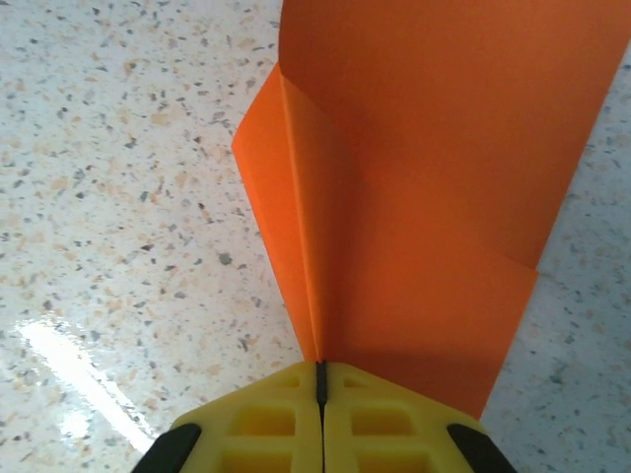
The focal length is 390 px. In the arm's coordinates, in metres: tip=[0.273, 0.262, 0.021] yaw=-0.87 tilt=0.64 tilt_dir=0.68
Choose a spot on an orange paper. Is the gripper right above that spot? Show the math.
Orange paper: pixel (410, 138)
Spot straight below the gripper: (321, 376)
Offset right in the picture ≈ 0.026 m
Offset up in the picture ≈ 0.067 m
Picture right, in the arm's axes = (cos(yaw), sin(yaw)) = (cos(-0.87), sin(-0.87)) = (0.645, -0.764)
Picture up, in the arm's axes = (-sin(yaw), cos(yaw)) = (0.764, 0.645)
Move = offset right × picture right + offset up × picture up = 0.026 × (0.645, -0.764) + 0.067 × (0.764, 0.645) = (0.068, 0.023) m
New position = tip + move = (0.273, 0.262) + (0.068, 0.023) = (0.341, 0.285) m
Length of the move = √(0.068² + 0.023²) = 0.072 m
Lined up (within 0.02 m)? 0.072 ≥ 0.02, so no
